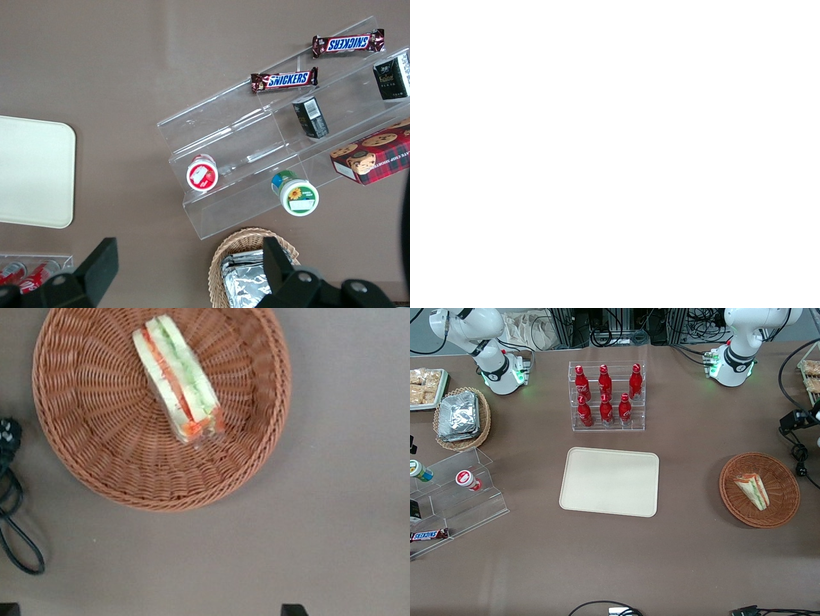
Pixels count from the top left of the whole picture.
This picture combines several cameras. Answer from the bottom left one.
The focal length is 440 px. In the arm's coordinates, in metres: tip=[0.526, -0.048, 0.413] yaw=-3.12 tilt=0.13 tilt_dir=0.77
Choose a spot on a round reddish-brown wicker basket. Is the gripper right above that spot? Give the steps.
Round reddish-brown wicker basket: pixel (93, 417)
Spot straight below the gripper: (203, 436)
Offset right in the image ≈ -0.140 m
Offset up in the image ≈ 0.018 m
Image right, in the arm's axes = (cos(yaw), sin(yaw)) = (cos(-3.12), sin(-3.12)) = (-1.000, -0.022)
Image up, in the arm's axes = (-sin(yaw), cos(yaw)) = (0.022, -1.000)
Move = offset right × image right + offset up × image up = -0.140 × (-1.000, -0.022) + 0.018 × (0.022, -1.000) = (0.140, -0.015) m
Target = tip + move = (0.526, -0.048) + (0.140, -0.015) = (0.666, -0.063) m
Length of the move = √(0.140² + (-0.015)²) = 0.141 m
Lined up (within 0.02 m)? 0.141 ≥ 0.02, so no
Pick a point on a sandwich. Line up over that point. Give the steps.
Sandwich: pixel (177, 379)
Spot straight below the gripper: (203, 436)
Offset right in the image ≈ -0.024 m
Offset up in the image ≈ 0.069 m
Image right, in the arm's axes = (cos(yaw), sin(yaw)) = (cos(-3.12), sin(-3.12)) = (-1.000, -0.022)
Image up, in the arm's axes = (-sin(yaw), cos(yaw)) = (0.022, -1.000)
Move = offset right × image right + offset up × image up = -0.024 × (-1.000, -0.022) + 0.069 × (0.022, -1.000) = (0.026, -0.068) m
Target = tip + move = (0.526, -0.048) + (0.026, -0.068) = (0.552, -0.116) m
Length of the move = √(0.026² + (-0.068)²) = 0.073 m
Lined up before the move (within 0.02 m)? 0.073 ≥ 0.02, so no
